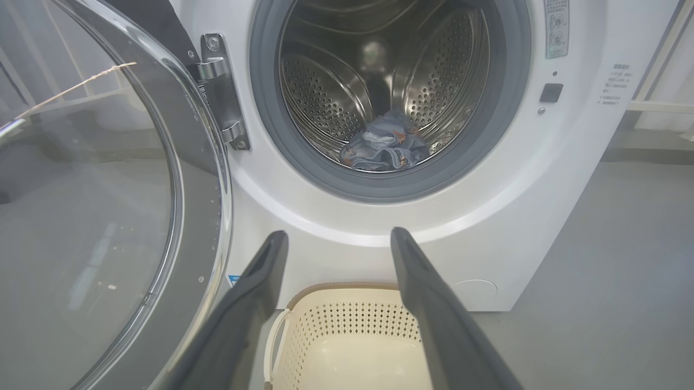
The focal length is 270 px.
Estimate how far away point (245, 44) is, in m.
0.310
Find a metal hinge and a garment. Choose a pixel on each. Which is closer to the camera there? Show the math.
Metal hinge: at (215, 84), depth ≈ 31.4 cm
Garment: at (386, 148), depth ≈ 47.8 cm
Comparison: 31.4 < 47.8
Answer: metal hinge
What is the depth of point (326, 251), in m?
0.462
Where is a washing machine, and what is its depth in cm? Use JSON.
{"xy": [174, 160], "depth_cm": 24.5}
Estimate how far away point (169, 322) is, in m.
0.256
